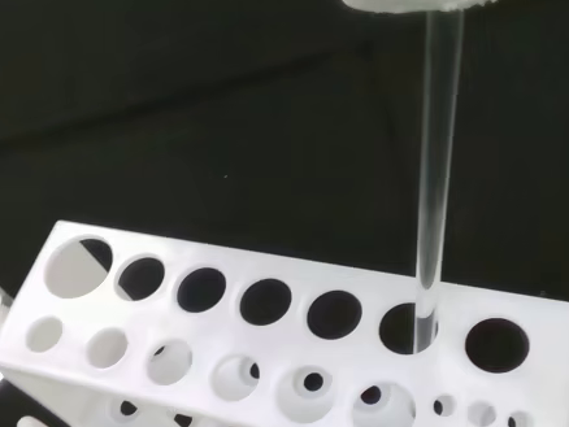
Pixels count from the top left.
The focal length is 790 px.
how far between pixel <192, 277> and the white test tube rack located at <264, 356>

I'd say 0.056 m.

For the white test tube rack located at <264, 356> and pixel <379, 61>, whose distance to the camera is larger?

Pixel <379, 61>, by depth.

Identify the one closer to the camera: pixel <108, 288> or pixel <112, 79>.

Should be pixel <108, 288>.

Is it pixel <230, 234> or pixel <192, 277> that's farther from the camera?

It would be pixel <230, 234>.

